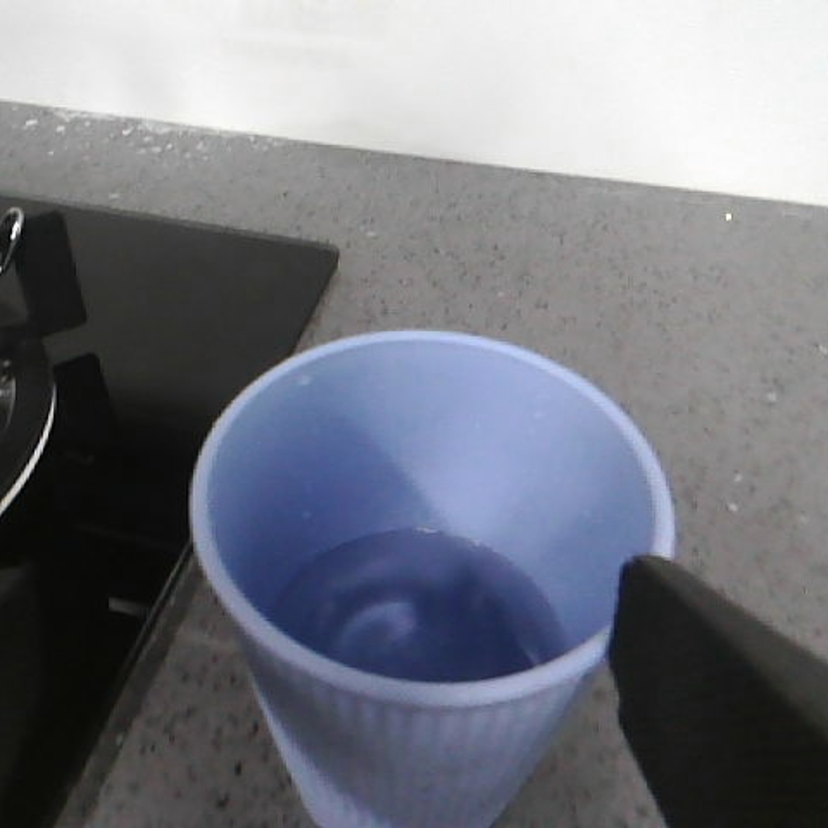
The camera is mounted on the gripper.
The approach-axis offset between the TCP and the light blue cup at [461, 435] is 7.0 cm.
To grasp the light blue cup at [461, 435], the jaws have to slide right.
